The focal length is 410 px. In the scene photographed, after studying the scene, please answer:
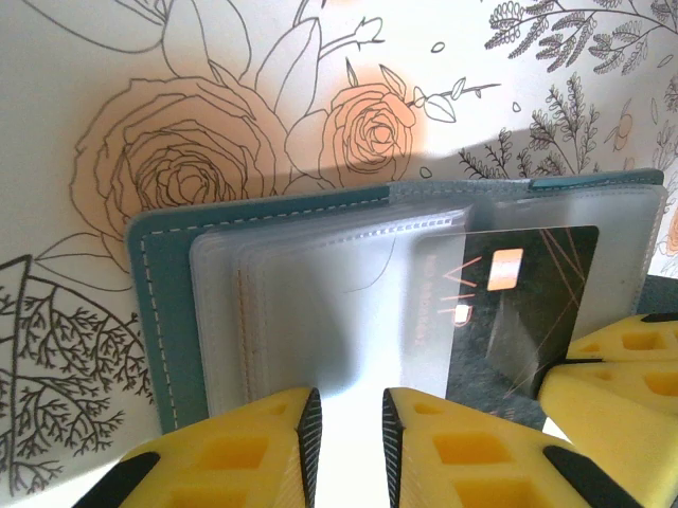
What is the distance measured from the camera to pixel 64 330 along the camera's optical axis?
7.4cm

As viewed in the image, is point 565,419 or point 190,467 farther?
point 565,419

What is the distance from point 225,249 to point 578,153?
0.429ft

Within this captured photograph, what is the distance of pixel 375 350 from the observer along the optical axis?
0.10 m

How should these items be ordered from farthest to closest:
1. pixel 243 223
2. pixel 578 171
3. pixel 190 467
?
pixel 578 171, pixel 243 223, pixel 190 467

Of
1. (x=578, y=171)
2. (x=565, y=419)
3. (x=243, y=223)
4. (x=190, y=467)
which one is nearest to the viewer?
(x=190, y=467)

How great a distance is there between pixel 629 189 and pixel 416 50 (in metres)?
0.08

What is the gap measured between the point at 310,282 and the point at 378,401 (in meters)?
0.04

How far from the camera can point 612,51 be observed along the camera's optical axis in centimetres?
13.7

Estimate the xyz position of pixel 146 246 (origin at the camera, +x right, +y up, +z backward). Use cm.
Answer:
(-3.6, 0.2, -7.5)

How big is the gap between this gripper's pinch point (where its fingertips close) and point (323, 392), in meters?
0.007

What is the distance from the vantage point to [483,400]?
119 mm

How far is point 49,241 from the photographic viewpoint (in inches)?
2.68

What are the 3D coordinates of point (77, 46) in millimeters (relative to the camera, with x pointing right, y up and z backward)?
(-40, 32, -62)

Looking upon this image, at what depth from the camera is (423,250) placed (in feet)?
0.30

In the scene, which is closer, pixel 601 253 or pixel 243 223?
pixel 243 223

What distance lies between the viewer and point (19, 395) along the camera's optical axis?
73 mm

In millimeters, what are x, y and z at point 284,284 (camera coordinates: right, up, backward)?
(-11, -6, -80)

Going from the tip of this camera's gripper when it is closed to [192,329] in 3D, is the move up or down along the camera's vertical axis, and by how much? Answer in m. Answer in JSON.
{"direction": "up", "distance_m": 0.019}

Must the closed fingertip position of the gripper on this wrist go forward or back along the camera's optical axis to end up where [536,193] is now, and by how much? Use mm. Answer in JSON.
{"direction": "forward", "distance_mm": 22}

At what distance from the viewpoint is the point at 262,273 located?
0.08 m

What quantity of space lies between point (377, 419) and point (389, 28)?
0.09 metres

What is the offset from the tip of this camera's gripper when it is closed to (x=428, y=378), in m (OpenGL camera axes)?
(0.021, 0.002, -0.014)

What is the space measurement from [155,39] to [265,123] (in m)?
0.02

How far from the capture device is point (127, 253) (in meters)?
0.07

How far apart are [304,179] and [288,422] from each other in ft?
0.16

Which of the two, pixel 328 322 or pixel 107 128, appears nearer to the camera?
pixel 107 128
